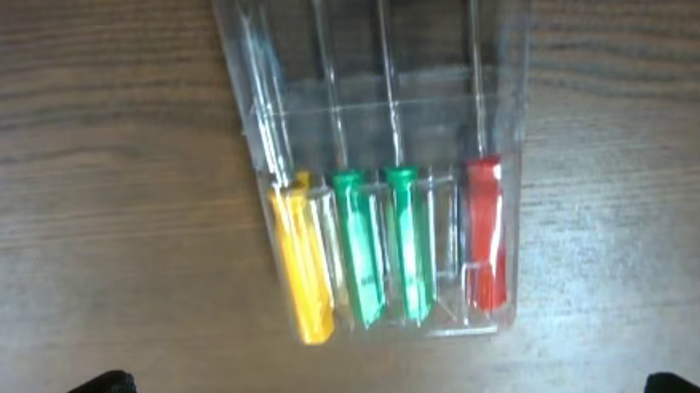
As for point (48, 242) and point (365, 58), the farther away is point (48, 242).
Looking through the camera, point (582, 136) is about 151 millimetres away.
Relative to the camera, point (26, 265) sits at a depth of 181 millimetres.
